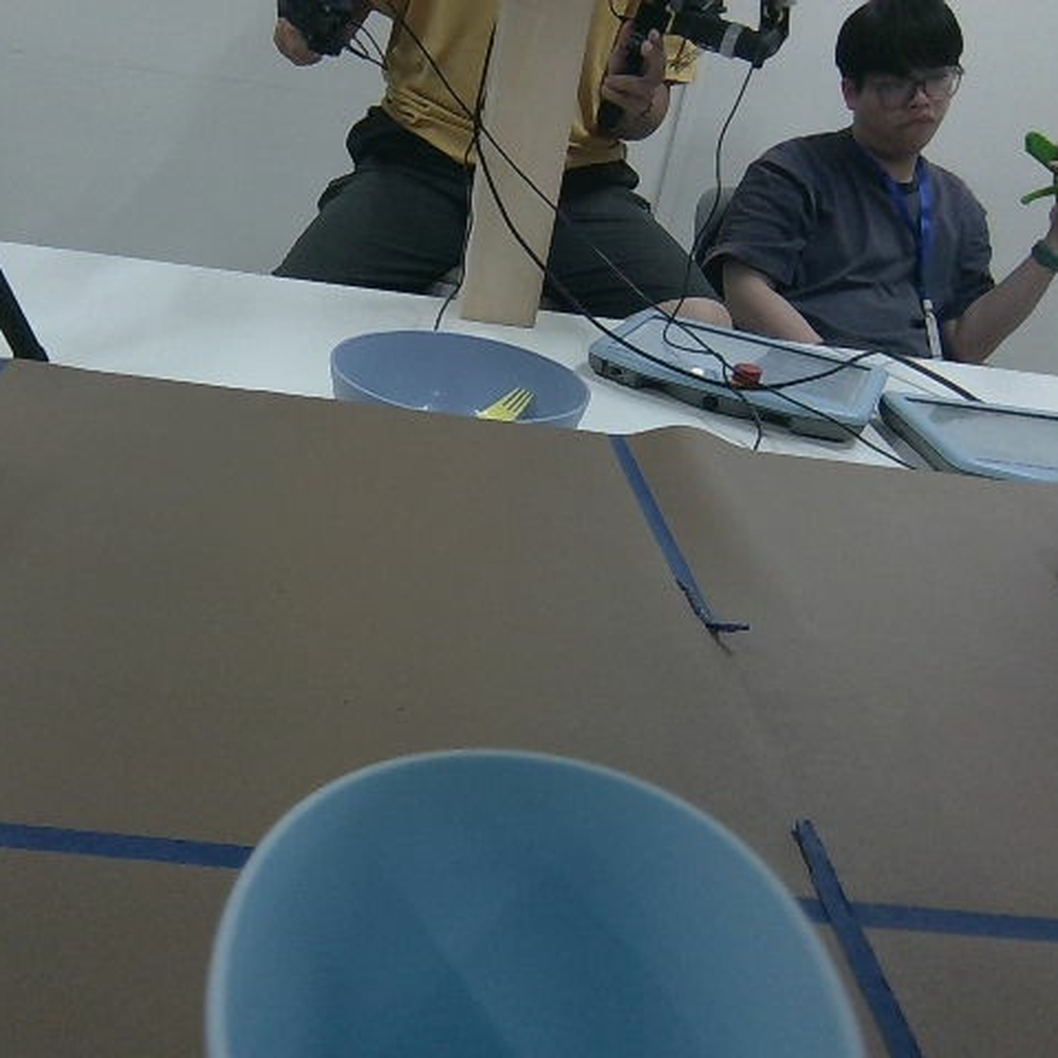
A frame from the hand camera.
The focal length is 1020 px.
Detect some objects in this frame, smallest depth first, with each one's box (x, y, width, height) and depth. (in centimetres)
yellow fork: [476, 388, 57, 33], 83.0 cm
blue plastic bowl: [331, 331, 258, 97], 84.3 cm

